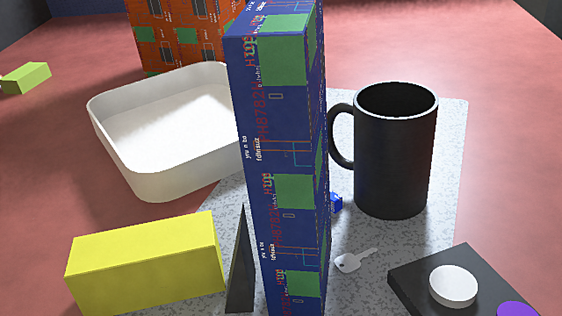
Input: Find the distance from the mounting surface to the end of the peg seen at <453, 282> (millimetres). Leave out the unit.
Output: 8
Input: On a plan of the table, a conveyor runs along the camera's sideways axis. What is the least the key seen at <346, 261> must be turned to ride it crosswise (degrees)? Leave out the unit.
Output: 66
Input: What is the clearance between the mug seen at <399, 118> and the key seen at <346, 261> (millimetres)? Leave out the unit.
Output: 41
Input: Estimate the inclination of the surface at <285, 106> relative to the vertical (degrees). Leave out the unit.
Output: 0
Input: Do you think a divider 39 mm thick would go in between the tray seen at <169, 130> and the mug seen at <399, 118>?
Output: yes
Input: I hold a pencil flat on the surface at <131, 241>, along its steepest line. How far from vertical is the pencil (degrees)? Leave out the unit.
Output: 90
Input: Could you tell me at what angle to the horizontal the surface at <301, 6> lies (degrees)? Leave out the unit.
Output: 0
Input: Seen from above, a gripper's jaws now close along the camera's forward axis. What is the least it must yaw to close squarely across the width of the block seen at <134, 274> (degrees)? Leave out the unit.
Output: 12
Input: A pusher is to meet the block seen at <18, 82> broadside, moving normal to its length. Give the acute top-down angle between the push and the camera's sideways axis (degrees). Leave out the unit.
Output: 19
